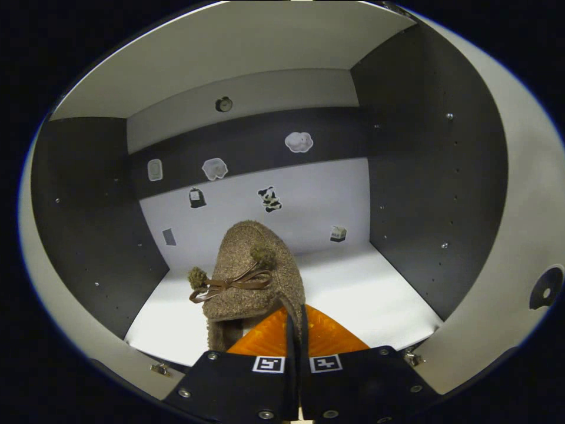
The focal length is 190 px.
Checking: how far is the surface at (331, 140) from my camera right now? (in centimeters) Answer in JSON.

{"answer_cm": 33.5}

Let me know whether the surface at (325, 195) is farther from the camera than 80 centimeters. Answer in JSON.

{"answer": false}

What's the distance from my viewpoint to the surface at (256, 136)? (in centimeters) Answer in JSON.

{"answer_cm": 32.7}

How far away from the viewer does the surface at (414, 133) sit? (in centimeters) Answer in JSON.

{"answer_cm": 17.6}

From the camera, how far is the surface at (220, 134)? (in centimeters) Answer in JSON.

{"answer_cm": 32.0}

